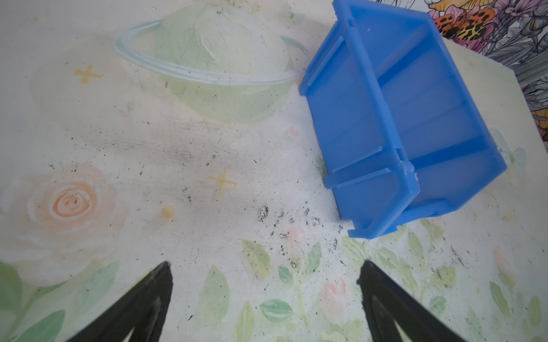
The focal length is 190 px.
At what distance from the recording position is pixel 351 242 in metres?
0.254

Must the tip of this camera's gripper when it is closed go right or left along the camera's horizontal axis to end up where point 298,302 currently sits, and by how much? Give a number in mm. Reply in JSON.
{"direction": "right", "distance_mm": 35}

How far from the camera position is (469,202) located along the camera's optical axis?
1.134ft

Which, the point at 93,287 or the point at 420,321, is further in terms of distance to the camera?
the point at 93,287

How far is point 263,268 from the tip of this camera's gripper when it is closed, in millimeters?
132

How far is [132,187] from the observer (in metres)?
0.200

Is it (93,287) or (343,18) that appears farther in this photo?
(343,18)

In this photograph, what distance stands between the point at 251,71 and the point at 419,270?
36.3cm

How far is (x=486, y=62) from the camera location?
1.784 feet

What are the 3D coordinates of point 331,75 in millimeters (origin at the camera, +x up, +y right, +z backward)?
(106, 79, -241)

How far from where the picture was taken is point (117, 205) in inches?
7.54

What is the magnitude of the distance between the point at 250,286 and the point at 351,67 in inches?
9.68

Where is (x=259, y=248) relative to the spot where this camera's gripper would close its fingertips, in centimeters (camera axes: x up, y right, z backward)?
(-3.7, -0.9, -12.4)

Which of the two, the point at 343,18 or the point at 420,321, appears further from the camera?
the point at 343,18

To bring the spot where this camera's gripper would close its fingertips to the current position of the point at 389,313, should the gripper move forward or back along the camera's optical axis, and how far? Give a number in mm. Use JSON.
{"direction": "back", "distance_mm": 17}

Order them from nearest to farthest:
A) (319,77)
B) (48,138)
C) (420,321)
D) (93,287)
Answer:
(420,321)
(93,287)
(48,138)
(319,77)

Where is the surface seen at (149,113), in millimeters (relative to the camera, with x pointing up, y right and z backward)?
(58, -141, -228)

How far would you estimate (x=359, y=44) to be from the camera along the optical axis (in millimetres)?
201

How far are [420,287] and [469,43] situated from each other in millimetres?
639

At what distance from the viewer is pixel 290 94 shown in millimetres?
298

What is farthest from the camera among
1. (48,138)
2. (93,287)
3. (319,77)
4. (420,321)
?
(319,77)

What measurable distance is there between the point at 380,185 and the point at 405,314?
0.450 feet

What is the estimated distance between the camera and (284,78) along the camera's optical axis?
30.3 centimetres

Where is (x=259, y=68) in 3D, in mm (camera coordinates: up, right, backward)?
(139, -15, -294)

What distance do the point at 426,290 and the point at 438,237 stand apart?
8.1 centimetres

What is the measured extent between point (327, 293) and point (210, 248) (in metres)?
0.145

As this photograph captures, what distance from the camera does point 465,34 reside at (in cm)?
50.7
